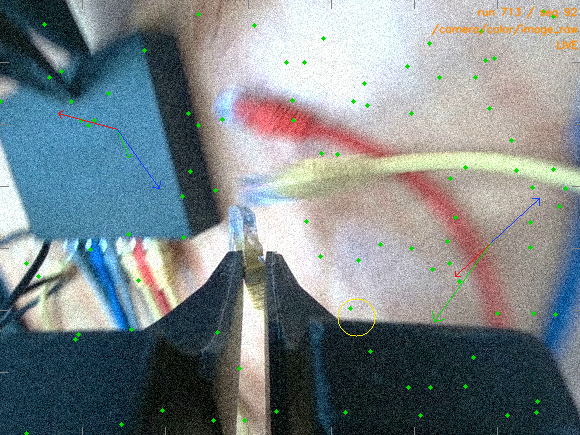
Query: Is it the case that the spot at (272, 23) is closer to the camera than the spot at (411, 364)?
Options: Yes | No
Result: No
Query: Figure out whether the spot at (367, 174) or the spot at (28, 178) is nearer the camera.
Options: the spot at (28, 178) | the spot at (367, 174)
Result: the spot at (367, 174)
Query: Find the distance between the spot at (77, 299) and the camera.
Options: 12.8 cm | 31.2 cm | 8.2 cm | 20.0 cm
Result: 31.2 cm
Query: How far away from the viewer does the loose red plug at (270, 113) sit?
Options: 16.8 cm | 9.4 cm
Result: 16.8 cm
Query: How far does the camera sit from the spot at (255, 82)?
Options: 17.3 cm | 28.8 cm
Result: 17.3 cm
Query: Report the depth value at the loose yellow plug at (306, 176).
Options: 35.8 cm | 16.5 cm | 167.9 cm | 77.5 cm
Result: 16.5 cm
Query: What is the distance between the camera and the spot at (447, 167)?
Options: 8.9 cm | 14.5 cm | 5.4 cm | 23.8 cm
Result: 14.5 cm
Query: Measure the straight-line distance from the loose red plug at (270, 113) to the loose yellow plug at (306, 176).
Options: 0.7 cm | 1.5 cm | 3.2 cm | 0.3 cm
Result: 3.2 cm
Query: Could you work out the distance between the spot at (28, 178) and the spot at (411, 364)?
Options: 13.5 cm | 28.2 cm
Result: 28.2 cm
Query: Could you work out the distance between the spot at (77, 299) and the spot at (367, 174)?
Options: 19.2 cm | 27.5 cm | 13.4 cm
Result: 27.5 cm
